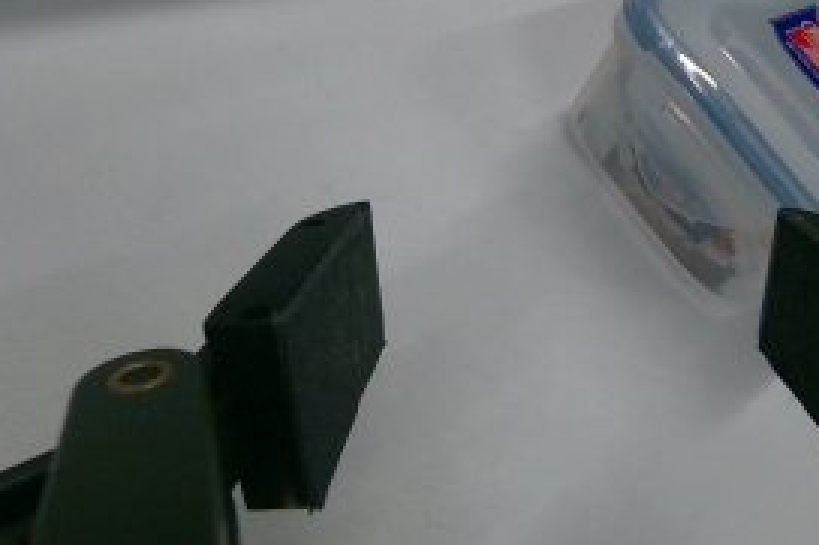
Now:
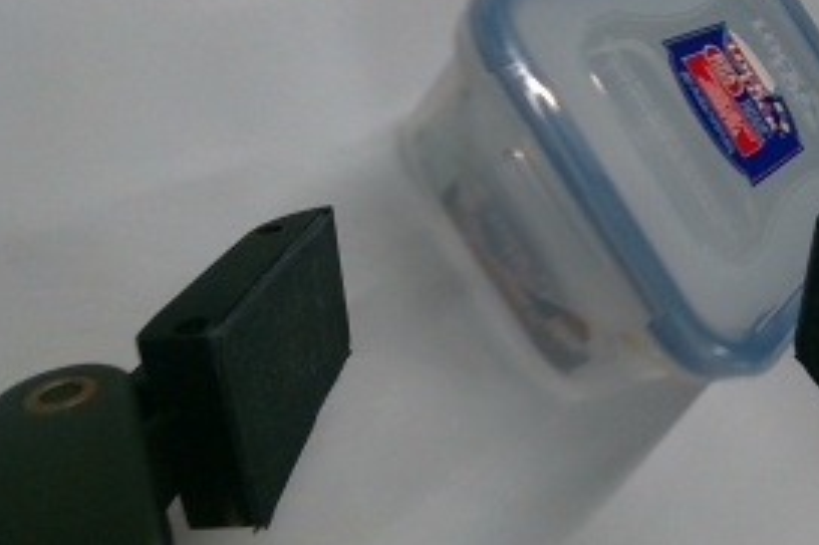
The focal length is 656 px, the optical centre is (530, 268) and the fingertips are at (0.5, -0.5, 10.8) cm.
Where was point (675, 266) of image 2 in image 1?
[803, 176]
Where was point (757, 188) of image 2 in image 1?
out of view
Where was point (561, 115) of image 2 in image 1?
[703, 74]
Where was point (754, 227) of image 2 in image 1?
out of view
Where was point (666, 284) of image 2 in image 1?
[799, 190]
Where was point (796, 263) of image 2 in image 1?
out of view
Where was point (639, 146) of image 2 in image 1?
[765, 93]
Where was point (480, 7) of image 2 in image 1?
[633, 6]
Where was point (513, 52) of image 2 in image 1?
[662, 33]
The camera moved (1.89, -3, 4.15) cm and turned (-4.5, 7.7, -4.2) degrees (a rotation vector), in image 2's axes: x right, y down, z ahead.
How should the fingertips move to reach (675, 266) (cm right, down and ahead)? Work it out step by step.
Match in image 1: (803, 176)
Lens distortion: small
Without the rotation = (803, 176) rotated by (4.5, -7.7, 4.2) degrees = (715, 145)
Disparity in y = 145 − 266 = -121 px
Pixels from centre = 145 − 268 = -123 px
Depth = (focal length × move down − pixels from centre × move ahead) / disparity = (656 × (-3) − (-123) × 4.15) / (-121) = (-1968 − (-510.45)) / (-121) = -1457.55 / (-121) = 12.0 cm
Right of the camera = (x − centre x) × depth / focal length = (675 − 530) × 12.0 / 656 = 2.7 cm
Down from the camera = (y − centre y) × depth / focal length = (266 − 268) × 12.0 / 656 = 0.0 cm
From the fingertips = (right, down, depth) − fingertips = (2.7, 0.0, 12.0) − (0.5, -0.5, 10.8) = (2.2, 0.5, 1.2) cm
Between the fingers? maybe
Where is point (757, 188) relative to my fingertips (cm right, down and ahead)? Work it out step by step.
Match in image 1: out of view, so can't triangulate
Depth ≈ 14.5 cm
Right of the camera = (x − centre x) × depth / focal length = (757 − 530) × 14.5 / 656 = 5.0 cm
Down from the camera = (y − centre y) × depth / focal length = (188 − 268) × 14.5 / 656 = -1.8 cm
From the fingertips = (right, down, depth) − fingertips = (5.0, -1.8, 14.5) − (0.5, -0.5, 10.8) = (4.5, -1.3, 3.7) cm
Between the fingers? no
